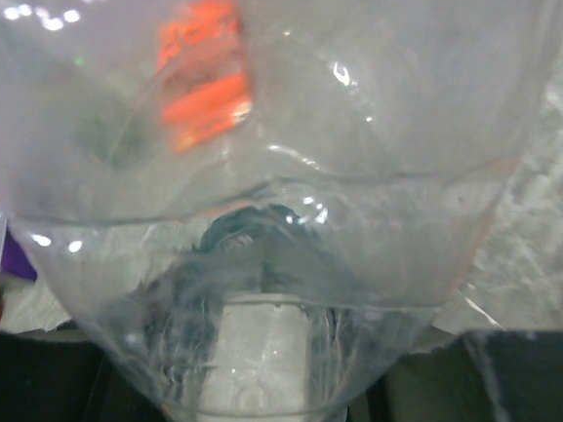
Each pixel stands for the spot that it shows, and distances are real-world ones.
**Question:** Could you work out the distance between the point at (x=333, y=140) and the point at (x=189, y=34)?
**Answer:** Close to 0.230 m.

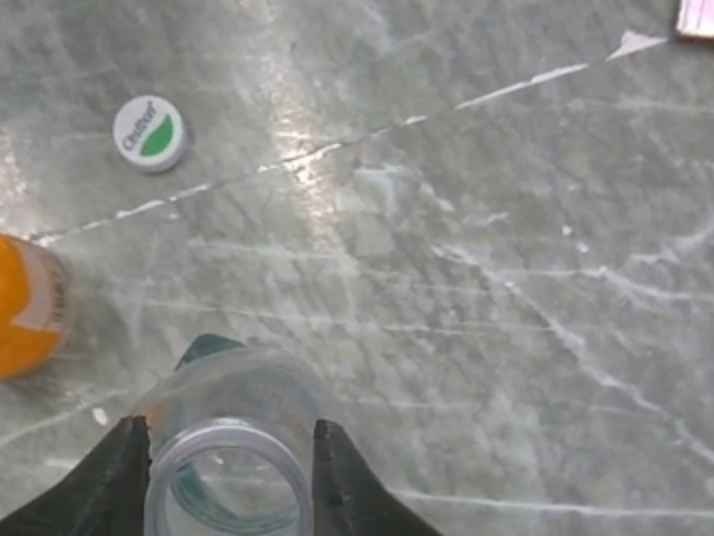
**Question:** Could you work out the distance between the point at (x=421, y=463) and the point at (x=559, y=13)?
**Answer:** Close to 0.214 m.

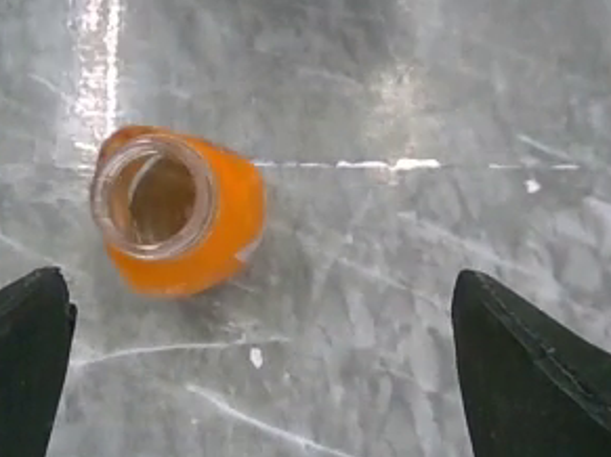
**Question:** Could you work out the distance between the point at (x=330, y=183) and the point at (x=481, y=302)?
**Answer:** Close to 0.241 m.

